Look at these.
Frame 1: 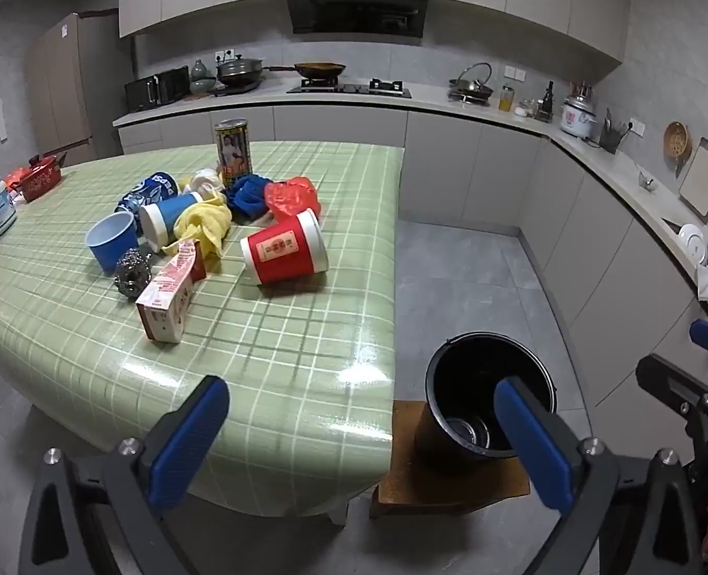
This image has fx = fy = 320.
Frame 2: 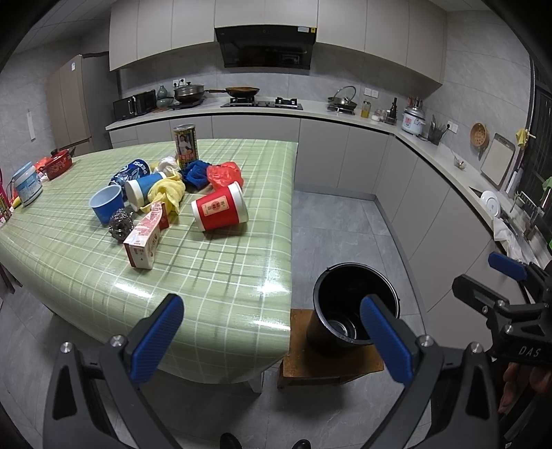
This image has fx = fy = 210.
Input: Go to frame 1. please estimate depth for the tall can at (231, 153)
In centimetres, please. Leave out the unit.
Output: 41.5
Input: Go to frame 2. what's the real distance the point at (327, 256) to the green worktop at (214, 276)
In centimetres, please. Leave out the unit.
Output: 130.1
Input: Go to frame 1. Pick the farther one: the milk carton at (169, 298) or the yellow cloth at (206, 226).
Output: yellow cloth
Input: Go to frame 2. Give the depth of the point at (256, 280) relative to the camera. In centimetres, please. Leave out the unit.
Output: 27.9
